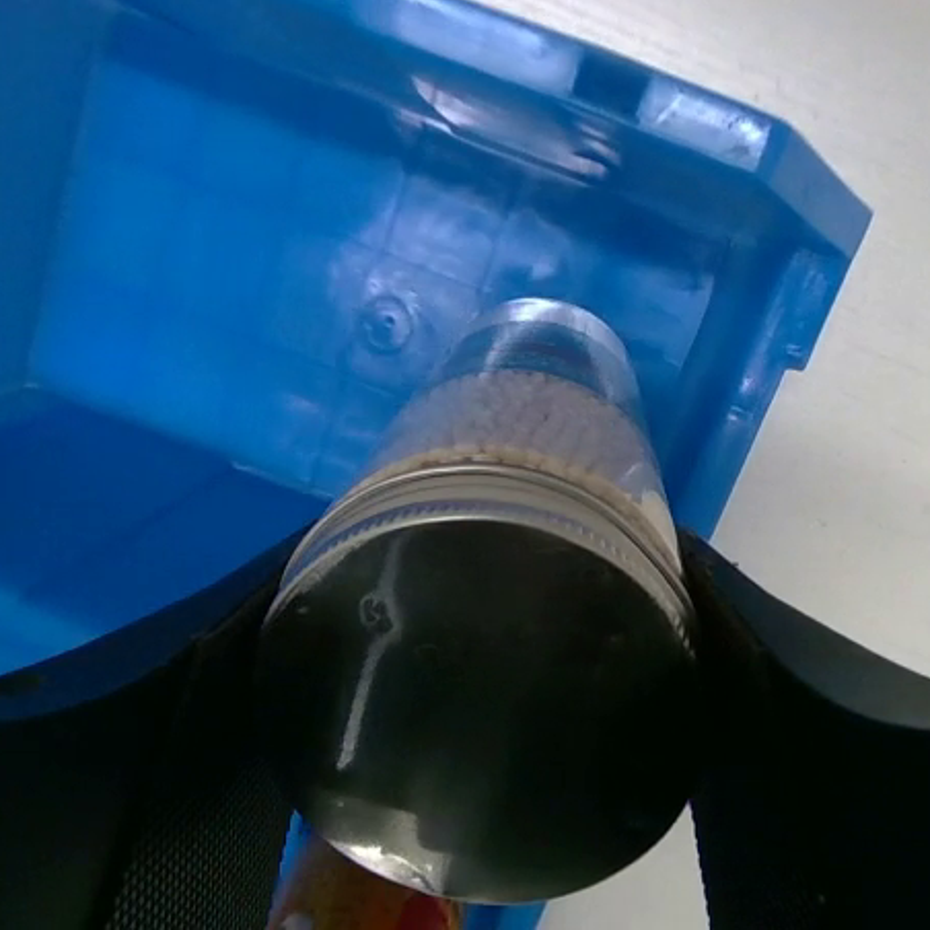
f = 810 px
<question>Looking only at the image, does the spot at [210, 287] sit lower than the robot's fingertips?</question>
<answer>No.</answer>
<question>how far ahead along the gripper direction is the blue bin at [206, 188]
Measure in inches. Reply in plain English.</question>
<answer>In the pointing direction, the distance still to close between the jaws and the blue bin at [206, 188] is 5.8 in.</answer>
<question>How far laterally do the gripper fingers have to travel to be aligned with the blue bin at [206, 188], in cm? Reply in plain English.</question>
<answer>Centering the tool tip on the blue bin at [206, 188] calls for a sideways translation of 10.1 cm to the left.</answer>
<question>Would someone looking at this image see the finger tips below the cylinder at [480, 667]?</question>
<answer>No.</answer>
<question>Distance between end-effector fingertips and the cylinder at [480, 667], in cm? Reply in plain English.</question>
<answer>The cylinder at [480, 667] sits 5.8 cm from the gripper's fingertips.</answer>
